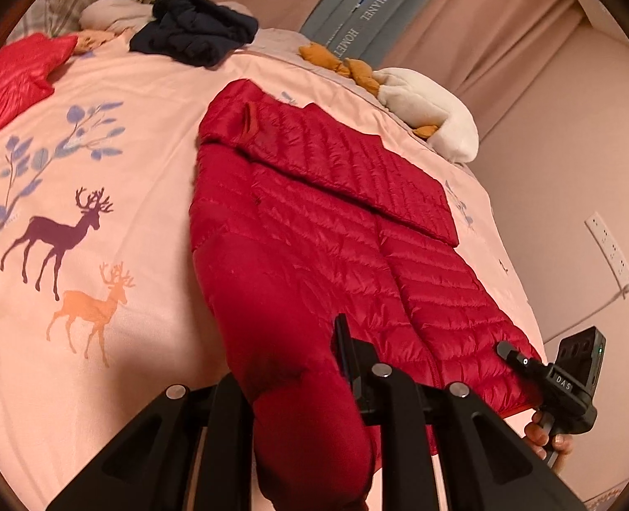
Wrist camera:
I want to know how far the surface at 100,273 is from the camera. A rough figure will do. Say it as you would aloud.
Fourteen centimetres
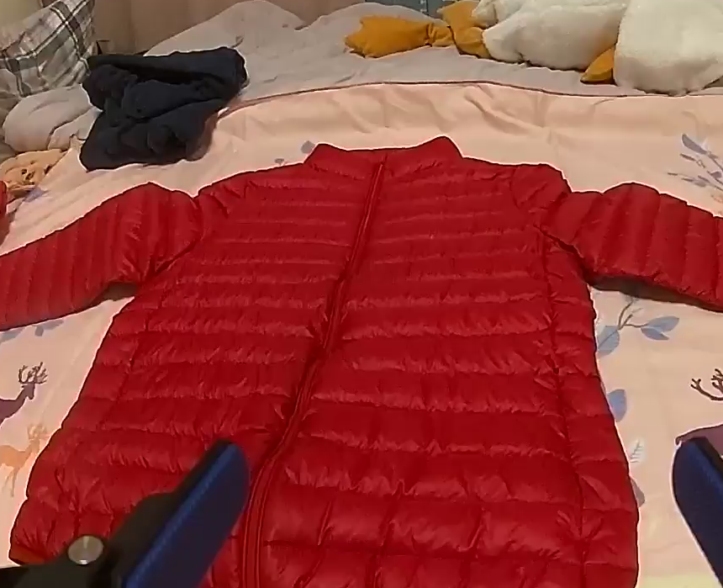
I want to know how far the surface at 610,144 is from the camera. A rough figure will do. Say it as you would aloud.
Sixty-five centimetres
